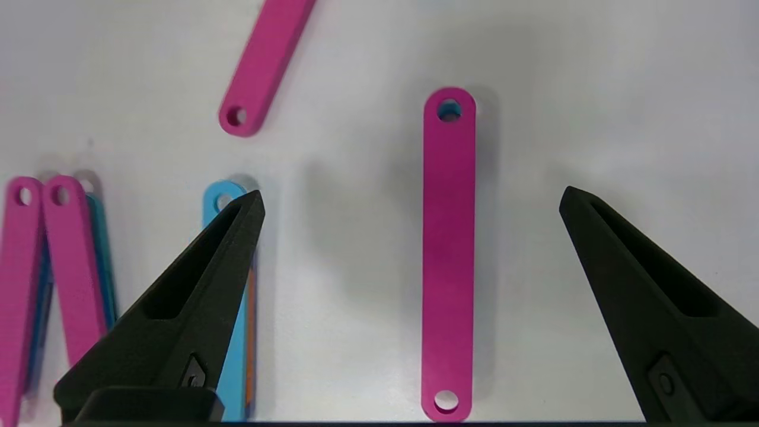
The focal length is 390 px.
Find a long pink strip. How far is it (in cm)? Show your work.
Position in the image: (67, 212)
Opposite edges: (52, 272), (96, 266)
Size in pixels = √((96 − 52)² + (272 − 266)²) = 44 px
Actual size ≈ 2.1 cm
Depth = focal length × actual size / size in pixels = 390 × 2.1 / 44 = 18.6 cm
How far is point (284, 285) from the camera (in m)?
0.171
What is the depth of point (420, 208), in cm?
16.0
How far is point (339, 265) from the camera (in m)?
0.167
